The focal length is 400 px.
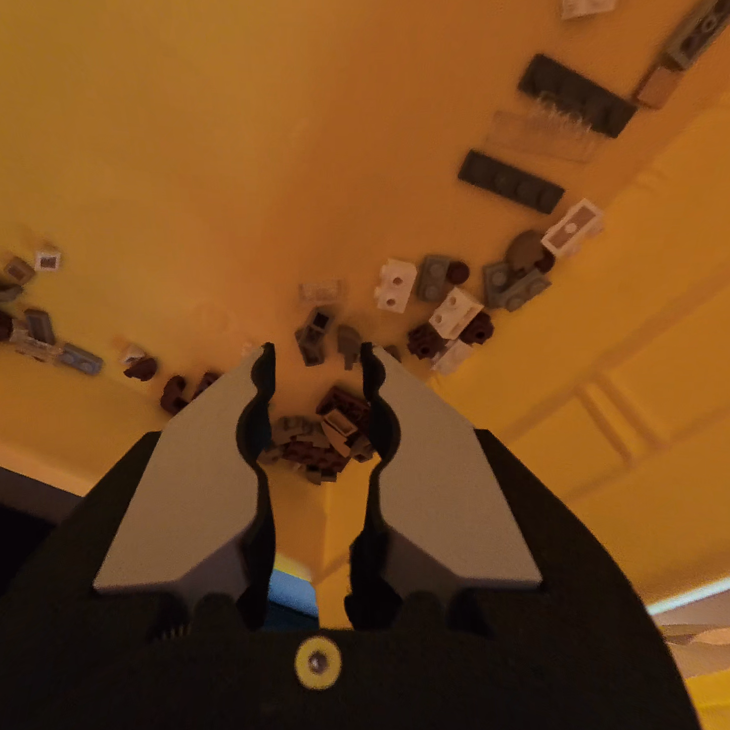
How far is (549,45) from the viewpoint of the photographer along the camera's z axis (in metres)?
0.115

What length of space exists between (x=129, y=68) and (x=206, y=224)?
45 millimetres

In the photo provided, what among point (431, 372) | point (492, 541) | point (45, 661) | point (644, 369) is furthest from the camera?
point (431, 372)

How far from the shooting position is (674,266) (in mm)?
110

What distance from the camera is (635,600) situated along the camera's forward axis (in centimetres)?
6.3

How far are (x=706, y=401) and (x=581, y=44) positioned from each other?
9.5 centimetres

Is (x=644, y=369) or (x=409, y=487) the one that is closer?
(x=409, y=487)

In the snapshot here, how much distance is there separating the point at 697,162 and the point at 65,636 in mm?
171

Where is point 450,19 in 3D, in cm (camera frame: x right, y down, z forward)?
(2.1, -8.8, 11.1)

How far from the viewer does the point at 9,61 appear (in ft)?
0.358

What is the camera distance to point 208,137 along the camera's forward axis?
0.122 metres

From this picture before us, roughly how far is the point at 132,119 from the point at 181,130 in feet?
0.048

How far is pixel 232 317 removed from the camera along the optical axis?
0.516 ft

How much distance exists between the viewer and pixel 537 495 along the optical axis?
3.16 inches

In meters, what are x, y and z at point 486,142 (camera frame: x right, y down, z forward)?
(0.034, -0.065, 0.127)

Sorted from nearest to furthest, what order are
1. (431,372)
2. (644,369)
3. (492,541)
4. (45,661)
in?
(45,661) < (492,541) < (644,369) < (431,372)

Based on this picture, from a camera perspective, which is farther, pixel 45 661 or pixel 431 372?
pixel 431 372

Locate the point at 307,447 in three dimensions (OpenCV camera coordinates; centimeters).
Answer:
(-3.0, 4.1, 19.1)

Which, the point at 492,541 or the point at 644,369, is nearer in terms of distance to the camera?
the point at 492,541

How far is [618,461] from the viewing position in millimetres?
100

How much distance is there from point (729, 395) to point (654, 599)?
4.4 centimetres

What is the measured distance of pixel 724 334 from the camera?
9.4 centimetres

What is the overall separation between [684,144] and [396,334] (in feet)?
0.322
